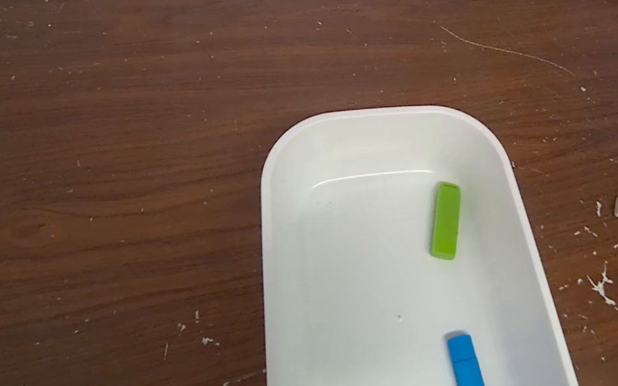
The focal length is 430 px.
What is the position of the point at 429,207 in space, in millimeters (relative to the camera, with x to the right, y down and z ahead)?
(97, 11, 334)

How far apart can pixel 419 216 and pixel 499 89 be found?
14.9cm

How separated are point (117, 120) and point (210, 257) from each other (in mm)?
134

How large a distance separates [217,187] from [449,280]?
0.187m

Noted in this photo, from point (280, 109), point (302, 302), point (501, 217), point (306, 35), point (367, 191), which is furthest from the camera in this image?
point (306, 35)

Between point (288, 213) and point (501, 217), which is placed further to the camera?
point (288, 213)

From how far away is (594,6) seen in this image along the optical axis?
0.414 m

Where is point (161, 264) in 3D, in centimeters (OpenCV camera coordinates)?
(-9.7, 4.4, 33.1)

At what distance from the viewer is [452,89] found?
0.377m

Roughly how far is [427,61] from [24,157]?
0.331 meters

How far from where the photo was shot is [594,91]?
1.221 feet

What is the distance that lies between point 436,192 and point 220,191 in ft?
0.549

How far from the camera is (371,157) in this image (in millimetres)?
339

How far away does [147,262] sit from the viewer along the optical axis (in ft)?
1.087

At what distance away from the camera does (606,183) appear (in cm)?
33.6

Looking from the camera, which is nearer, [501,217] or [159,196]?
[501,217]

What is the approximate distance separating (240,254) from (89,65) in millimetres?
205

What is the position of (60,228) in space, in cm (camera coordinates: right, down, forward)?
(-16.6, 2.0, 34.5)

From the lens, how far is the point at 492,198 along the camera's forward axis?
0.958 ft

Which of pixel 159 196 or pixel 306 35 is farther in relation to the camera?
pixel 306 35

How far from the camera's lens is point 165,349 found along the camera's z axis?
12.18 inches

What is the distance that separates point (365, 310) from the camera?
30.7 centimetres

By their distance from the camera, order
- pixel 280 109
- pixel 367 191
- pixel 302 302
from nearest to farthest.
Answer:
pixel 302 302
pixel 367 191
pixel 280 109
